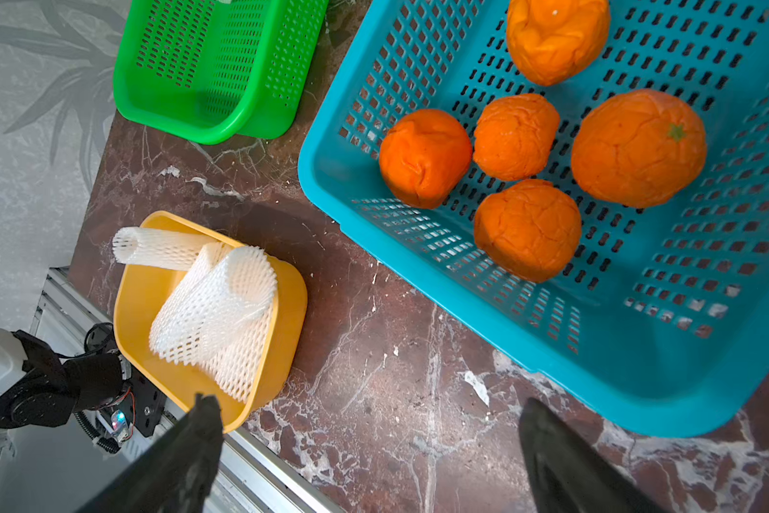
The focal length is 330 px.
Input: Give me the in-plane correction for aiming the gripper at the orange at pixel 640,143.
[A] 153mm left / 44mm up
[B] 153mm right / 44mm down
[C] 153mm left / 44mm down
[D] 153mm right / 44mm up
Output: D
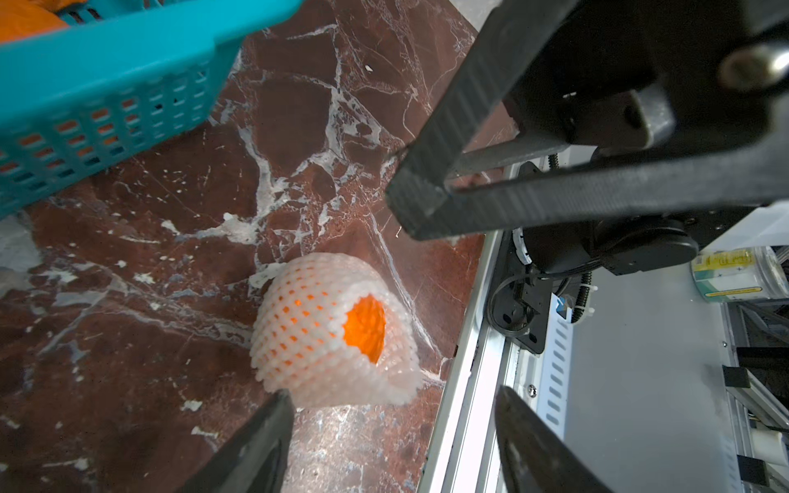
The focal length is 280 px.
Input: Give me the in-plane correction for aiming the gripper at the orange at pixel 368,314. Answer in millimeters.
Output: 11mm left / 7mm up.
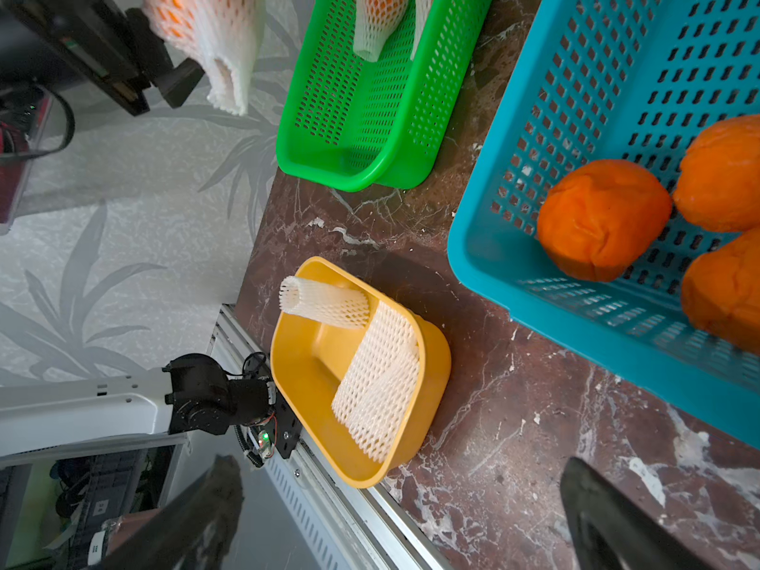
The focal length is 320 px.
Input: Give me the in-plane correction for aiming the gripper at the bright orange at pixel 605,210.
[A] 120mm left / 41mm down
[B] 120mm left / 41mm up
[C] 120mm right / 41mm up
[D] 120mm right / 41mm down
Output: C
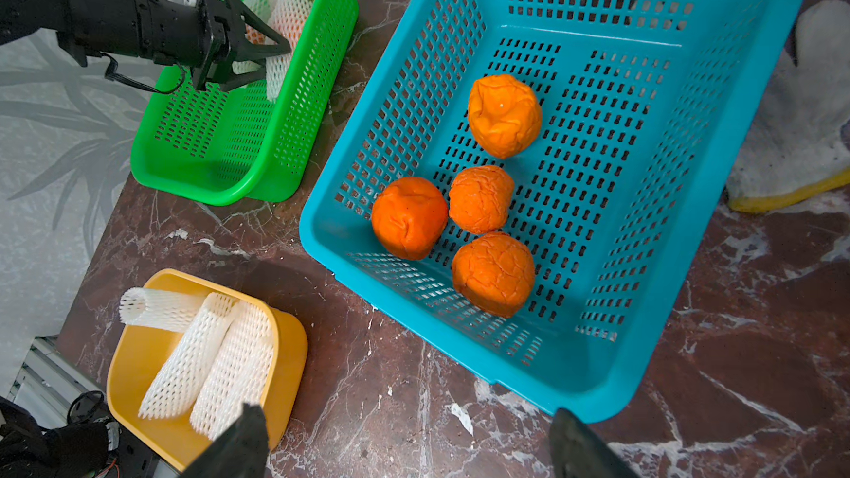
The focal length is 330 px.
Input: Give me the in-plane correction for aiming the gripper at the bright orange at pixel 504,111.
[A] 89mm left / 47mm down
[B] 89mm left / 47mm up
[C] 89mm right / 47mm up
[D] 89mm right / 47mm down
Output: C
